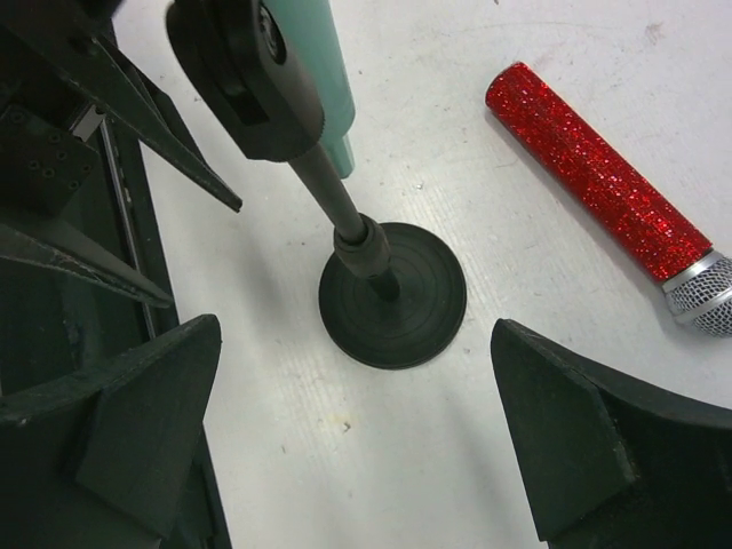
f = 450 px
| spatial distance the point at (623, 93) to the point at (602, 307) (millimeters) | 171 |
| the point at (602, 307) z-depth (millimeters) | 312 |
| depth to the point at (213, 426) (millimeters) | 341 |
